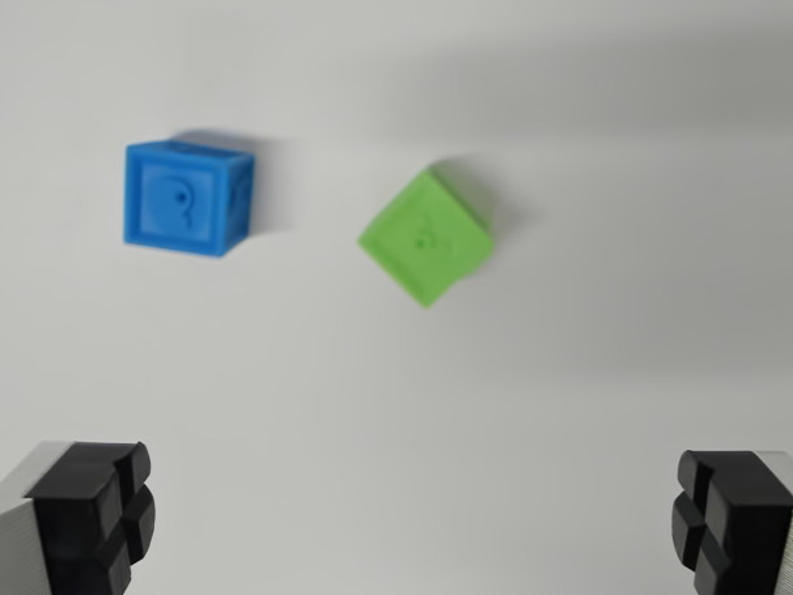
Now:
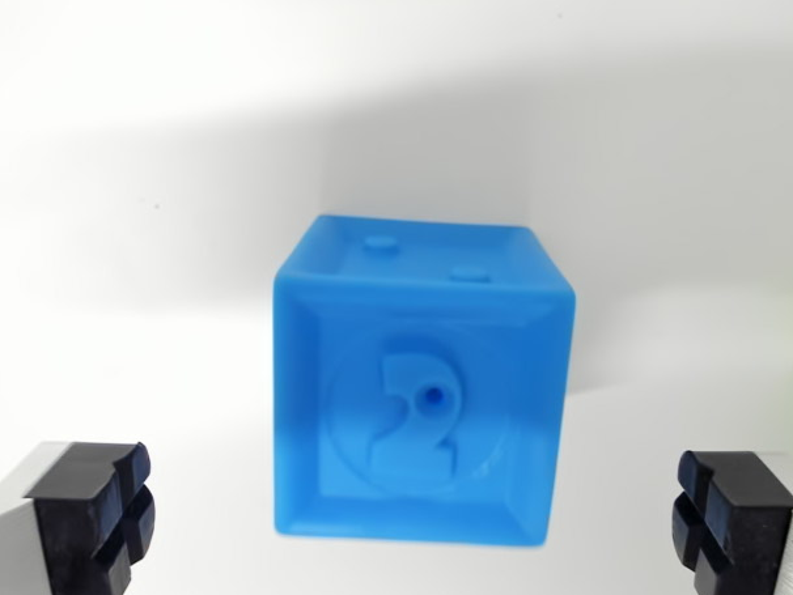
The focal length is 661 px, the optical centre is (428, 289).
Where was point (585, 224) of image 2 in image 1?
[276, 154]
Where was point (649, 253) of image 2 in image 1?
[303, 169]
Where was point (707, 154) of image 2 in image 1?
[323, 130]
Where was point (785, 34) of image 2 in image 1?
[350, 85]
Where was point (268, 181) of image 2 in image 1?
[145, 123]
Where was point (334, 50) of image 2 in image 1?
[174, 73]
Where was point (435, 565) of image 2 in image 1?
[214, 310]
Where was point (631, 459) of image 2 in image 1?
[301, 265]
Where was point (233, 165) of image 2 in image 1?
[131, 115]
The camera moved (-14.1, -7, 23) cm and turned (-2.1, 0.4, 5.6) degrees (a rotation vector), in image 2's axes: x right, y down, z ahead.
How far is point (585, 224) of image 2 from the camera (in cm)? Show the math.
Same point in image 1: (276, 154)
Lens distortion: small
Without the rotation = (276, 154) rotated by (2.1, -0.4, -5.6) degrees = (256, 144)
Parallax in x = 256 − 585 = -329 px
Pixels from centre = 256 − 428 = -172 px
Depth = (focal length × move right − pixels from centre × move ahead) / parallax = (661 × (-14.1) − (-172) × 23) / (-329) = (-9320.1 − (-3956)) / (-329) = -5364.1 / (-329) = 16.3 cm
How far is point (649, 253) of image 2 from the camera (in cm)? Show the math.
Same point in image 1: (303, 169)
Lens distortion: small
Without the rotation = (303, 169) rotated by (2.1, -0.4, -5.6) degrees = (285, 157)
Parallax in x = 285 − 649 = -364 px
Pixels from centre = 285 − 428 = -143 px
Depth = (focal length × move right − pixels from centre × move ahead) / parallax = (661 × (-14.1) − (-143) × 23) / (-364) = (-9320.1 − (-3289)) / (-364) = -6031.1 / (-364) = 16.6 cm
